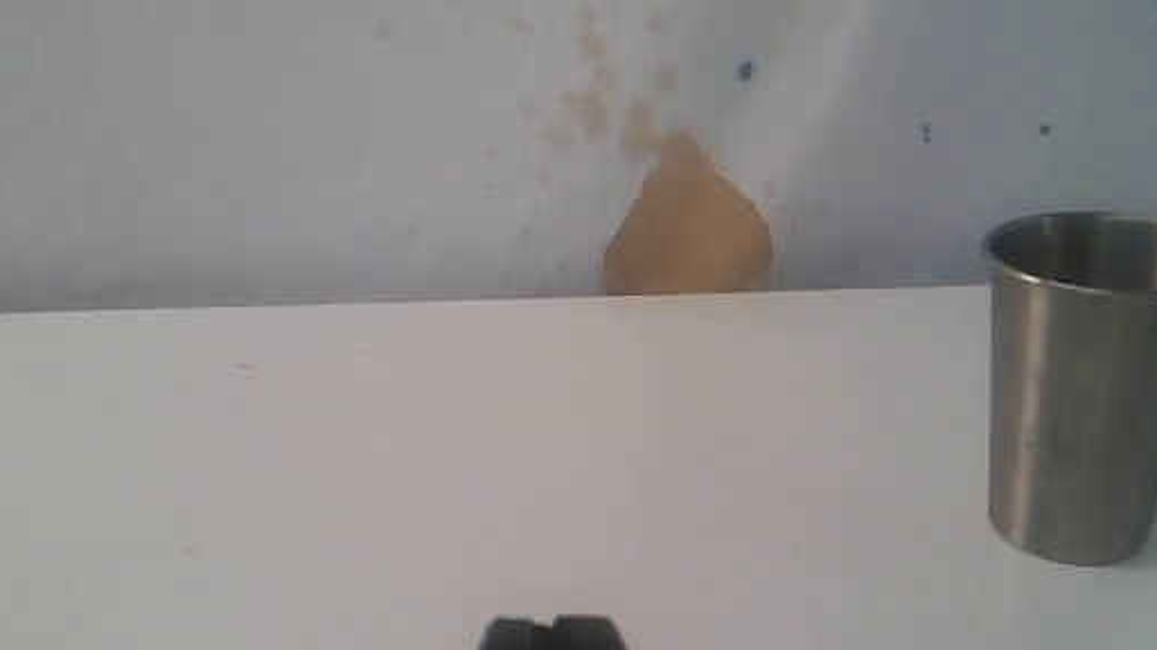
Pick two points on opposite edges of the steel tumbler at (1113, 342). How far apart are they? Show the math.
Physical size ≈ 13.9 cm
Opposite edges: (1113, 213), (1113, 563)
Size in pixels = 563 - 213 = 350 px
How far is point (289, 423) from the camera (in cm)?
61.6
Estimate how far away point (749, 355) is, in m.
0.66
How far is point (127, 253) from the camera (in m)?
0.82
